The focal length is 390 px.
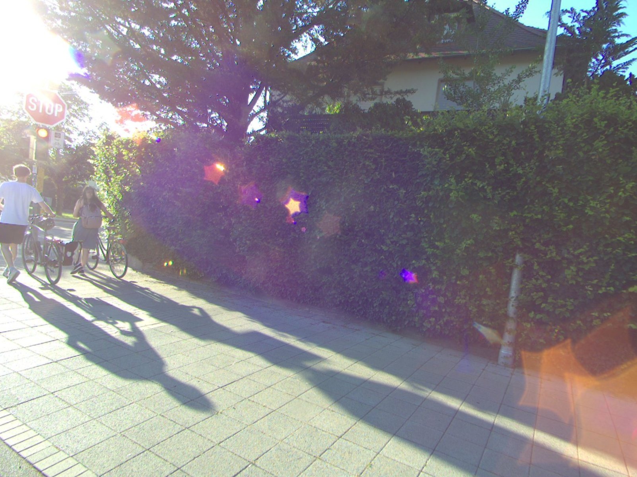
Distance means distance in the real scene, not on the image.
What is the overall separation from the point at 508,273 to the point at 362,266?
6.63 ft

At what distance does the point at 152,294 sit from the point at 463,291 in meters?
4.97

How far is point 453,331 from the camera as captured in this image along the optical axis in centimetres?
524

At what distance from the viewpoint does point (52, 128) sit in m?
10.7

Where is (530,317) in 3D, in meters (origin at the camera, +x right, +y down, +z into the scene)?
(2.56, 0.92, 4.64)

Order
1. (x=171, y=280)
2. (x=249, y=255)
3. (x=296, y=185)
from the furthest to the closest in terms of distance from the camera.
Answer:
(x=171, y=280)
(x=249, y=255)
(x=296, y=185)

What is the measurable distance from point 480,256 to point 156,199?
6.38m

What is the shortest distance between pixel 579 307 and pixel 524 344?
0.75 m

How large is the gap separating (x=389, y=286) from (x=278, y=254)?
2001 millimetres

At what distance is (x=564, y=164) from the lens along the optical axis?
445 cm

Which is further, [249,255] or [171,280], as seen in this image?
[171,280]

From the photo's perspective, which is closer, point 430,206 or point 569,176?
point 569,176

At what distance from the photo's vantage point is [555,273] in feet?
15.0

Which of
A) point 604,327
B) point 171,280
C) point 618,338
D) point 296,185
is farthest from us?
point 171,280

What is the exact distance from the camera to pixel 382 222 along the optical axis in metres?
5.72

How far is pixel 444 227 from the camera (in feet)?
17.2

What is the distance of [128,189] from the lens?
845 cm

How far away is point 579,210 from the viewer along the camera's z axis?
4.39 m

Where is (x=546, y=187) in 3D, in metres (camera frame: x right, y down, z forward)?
(2.72, -0.59, 4.62)

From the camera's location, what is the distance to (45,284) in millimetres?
6693

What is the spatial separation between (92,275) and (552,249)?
7859 millimetres

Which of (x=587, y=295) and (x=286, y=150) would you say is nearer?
(x=587, y=295)

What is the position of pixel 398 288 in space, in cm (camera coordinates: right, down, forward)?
(117, 70, 565)
